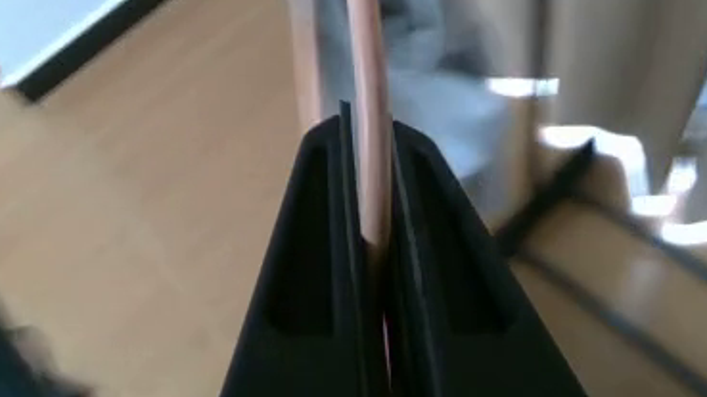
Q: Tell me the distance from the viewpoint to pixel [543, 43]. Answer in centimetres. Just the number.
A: 107.9
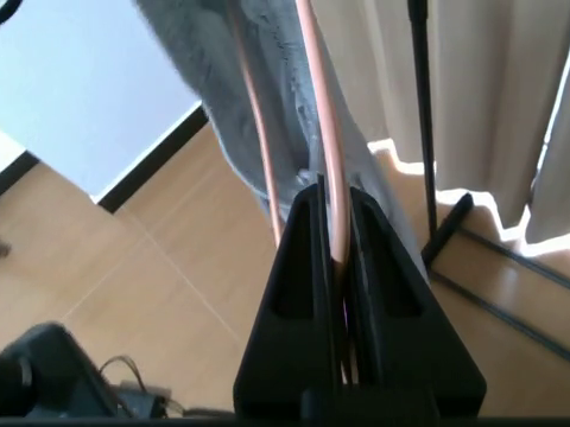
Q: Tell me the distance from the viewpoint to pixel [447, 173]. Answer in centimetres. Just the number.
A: 107.7
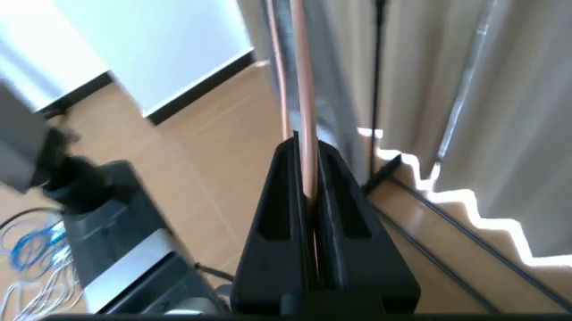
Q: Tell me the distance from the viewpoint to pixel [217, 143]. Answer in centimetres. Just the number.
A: 161.3
